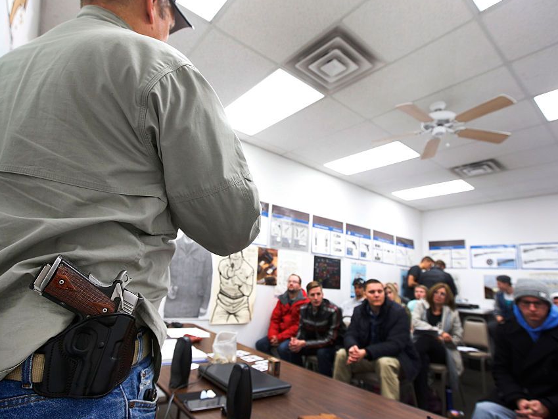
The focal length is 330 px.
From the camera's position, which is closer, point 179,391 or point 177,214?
point 177,214

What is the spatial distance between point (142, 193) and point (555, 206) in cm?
746

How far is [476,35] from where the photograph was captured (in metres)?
2.46

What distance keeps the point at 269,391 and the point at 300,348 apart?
8.37 ft

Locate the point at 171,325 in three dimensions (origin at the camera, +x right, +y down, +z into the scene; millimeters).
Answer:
(-948, 1022, 2911)

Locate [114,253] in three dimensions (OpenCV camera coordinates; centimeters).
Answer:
(-26, 7, 52)

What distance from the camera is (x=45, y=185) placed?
19.8 inches

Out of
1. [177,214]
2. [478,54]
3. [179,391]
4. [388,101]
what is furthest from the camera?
[388,101]

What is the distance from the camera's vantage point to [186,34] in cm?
258

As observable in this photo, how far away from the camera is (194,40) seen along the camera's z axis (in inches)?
105

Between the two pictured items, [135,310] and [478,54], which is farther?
[478,54]

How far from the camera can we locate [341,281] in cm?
557

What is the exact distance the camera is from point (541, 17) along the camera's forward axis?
226cm

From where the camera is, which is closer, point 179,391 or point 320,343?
point 179,391

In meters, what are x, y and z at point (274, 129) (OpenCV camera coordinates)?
(-0.06, -1.02, 4.15)

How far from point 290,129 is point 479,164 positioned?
9.48 ft

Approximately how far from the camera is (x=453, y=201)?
266 inches

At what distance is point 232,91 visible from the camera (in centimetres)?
335

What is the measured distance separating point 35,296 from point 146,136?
0.30 m

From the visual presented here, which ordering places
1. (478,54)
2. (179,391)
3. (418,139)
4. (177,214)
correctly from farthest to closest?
(418,139) > (478,54) > (179,391) > (177,214)

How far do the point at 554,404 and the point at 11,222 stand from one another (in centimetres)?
251

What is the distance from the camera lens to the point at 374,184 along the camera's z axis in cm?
605

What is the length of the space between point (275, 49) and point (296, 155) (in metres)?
2.35
